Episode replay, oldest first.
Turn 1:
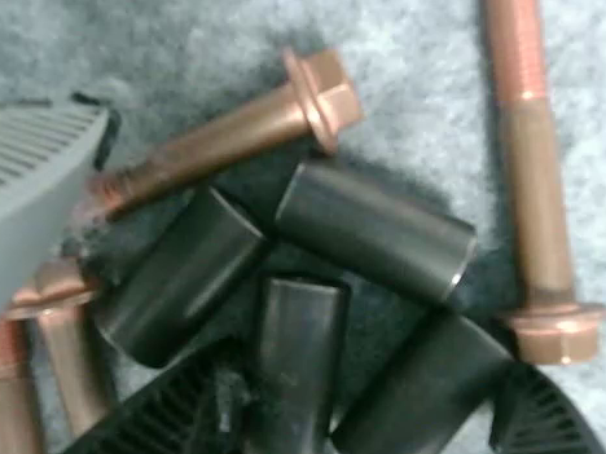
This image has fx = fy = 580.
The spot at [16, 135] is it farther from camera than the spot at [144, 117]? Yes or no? no
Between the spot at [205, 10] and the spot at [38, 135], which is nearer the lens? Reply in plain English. Looking at the spot at [38, 135] and the spot at [205, 10], the camera sits closer to the spot at [38, 135].
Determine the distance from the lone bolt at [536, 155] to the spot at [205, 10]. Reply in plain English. The segment joining the lone bolt at [536, 155] and the spot at [205, 10] has a length of 3.0 inches.
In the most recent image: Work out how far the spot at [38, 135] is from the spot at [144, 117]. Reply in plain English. Going straight from the spot at [38, 135] to the spot at [144, 117] covers 1.9 inches.
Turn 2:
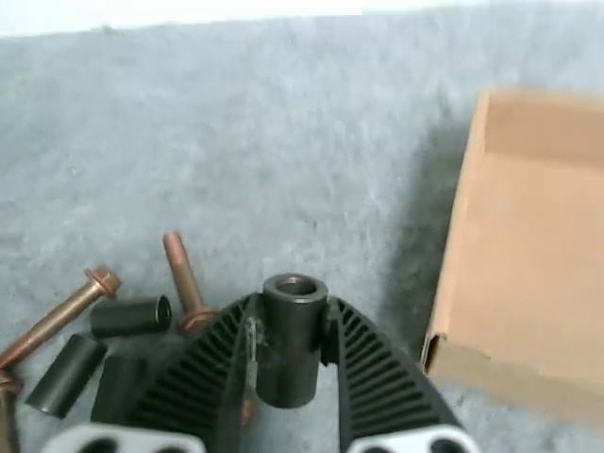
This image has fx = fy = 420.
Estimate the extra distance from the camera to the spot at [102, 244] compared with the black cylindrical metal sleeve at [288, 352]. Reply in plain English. The offset in depth of the spot at [102, 244] relative to the black cylindrical metal sleeve at [288, 352] is 5.1 inches.
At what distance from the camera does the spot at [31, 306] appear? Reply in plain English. The camera sees the spot at [31, 306] at a depth of 9.0 inches.
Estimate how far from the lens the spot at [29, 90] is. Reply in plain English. The estimated depth of the spot at [29, 90] from the camera is 14.6 inches.
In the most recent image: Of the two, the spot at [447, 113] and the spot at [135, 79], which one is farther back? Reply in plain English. Ranking the spot at [447, 113] and the spot at [135, 79] by depth, the farther comes out as the spot at [135, 79].
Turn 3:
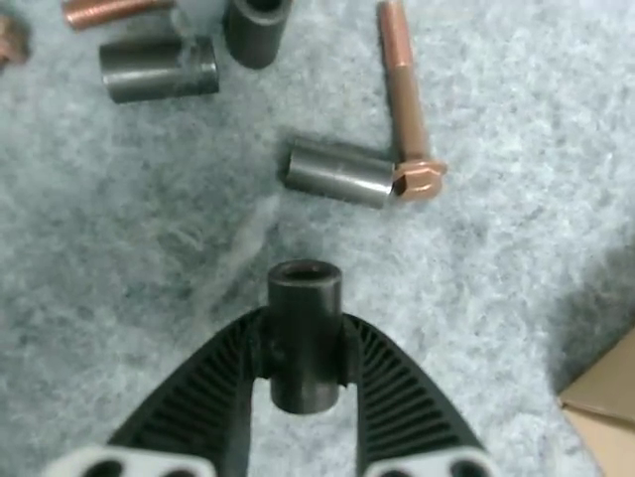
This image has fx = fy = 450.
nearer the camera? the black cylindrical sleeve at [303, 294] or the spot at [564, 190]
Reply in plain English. Comparing how far the black cylindrical sleeve at [303, 294] and the spot at [564, 190] are from the camera, the nearer is the black cylindrical sleeve at [303, 294].
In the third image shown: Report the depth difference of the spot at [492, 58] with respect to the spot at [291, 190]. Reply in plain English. The spot at [492, 58] is more remote from the camera than the spot at [291, 190] by 1.0 inches.
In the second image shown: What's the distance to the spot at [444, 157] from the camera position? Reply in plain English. The distance from the camera to the spot at [444, 157] is 10.5 inches.
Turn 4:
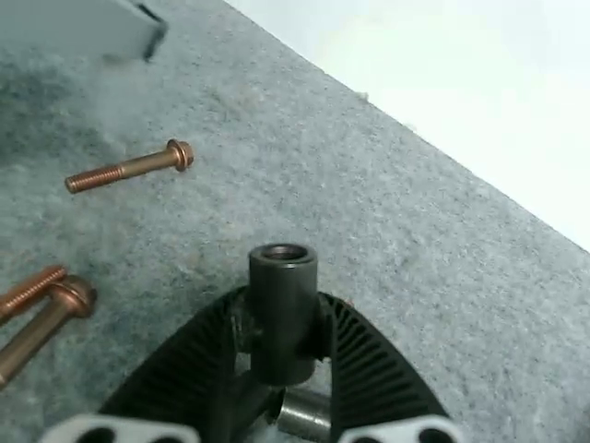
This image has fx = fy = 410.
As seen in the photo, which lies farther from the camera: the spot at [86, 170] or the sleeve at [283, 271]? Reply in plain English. Between the spot at [86, 170] and the sleeve at [283, 271], the object deeper in the scene is the spot at [86, 170].
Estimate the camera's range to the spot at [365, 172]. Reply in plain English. The distance from the camera to the spot at [365, 172] is 13.7 inches.
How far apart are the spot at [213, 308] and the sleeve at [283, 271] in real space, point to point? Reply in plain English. The straight-line distance between the spot at [213, 308] and the sleeve at [283, 271] is 0.9 inches.
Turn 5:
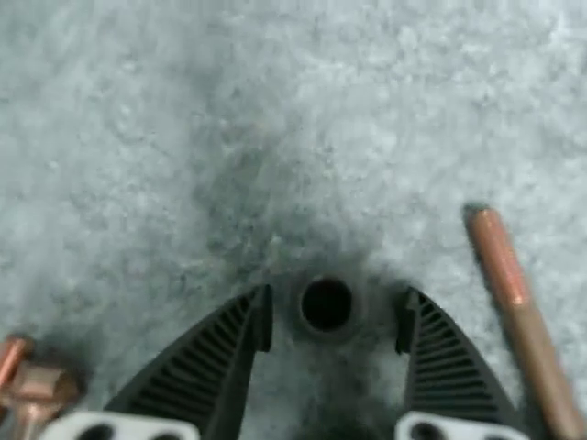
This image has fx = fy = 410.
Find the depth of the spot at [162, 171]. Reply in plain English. The spot at [162, 171] lies at roughly 5.4 inches from the camera.
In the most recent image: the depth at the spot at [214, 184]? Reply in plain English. Seen from the camera, the spot at [214, 184] lies at a depth of 5.3 inches.
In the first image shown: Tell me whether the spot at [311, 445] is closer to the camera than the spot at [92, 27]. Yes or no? yes
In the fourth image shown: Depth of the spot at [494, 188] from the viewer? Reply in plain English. The distance from the camera to the spot at [494, 188] is 16.2 inches.
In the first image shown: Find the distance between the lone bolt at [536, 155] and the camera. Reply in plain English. The lone bolt at [536, 155] sits 4.6 inches from the camera.
